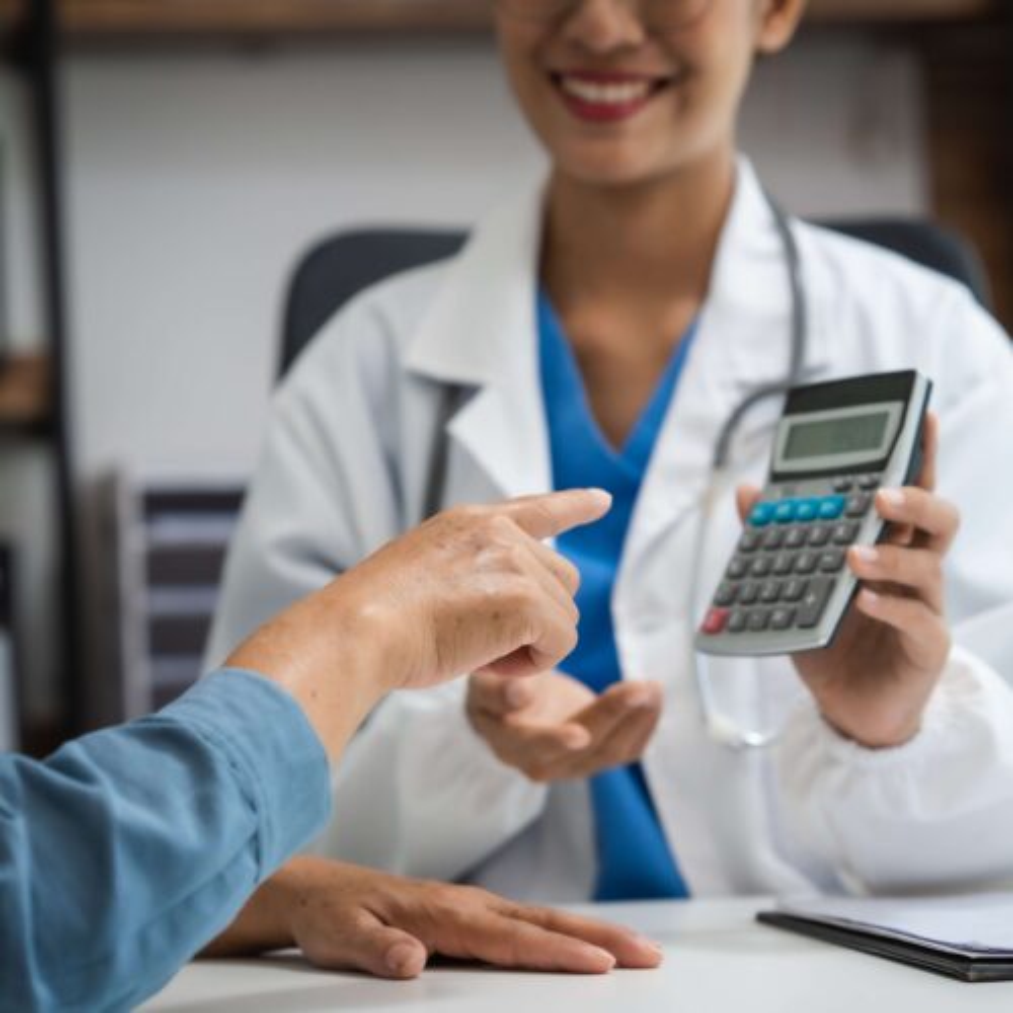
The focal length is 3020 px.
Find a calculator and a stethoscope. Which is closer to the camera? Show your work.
Calculator: pixel (817, 513), depth ≈ 183.3 cm
Stethoscope: pixel (712, 495), depth ≈ 212.5 cm
Compare the depths: 183.3 < 212.5
Answer: calculator
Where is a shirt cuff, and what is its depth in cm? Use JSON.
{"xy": [264, 756], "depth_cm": 143.7}
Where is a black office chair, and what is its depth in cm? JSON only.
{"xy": [418, 250], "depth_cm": 247.0}
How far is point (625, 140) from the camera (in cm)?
218.6
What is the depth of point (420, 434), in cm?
221.4
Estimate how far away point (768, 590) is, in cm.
182.5
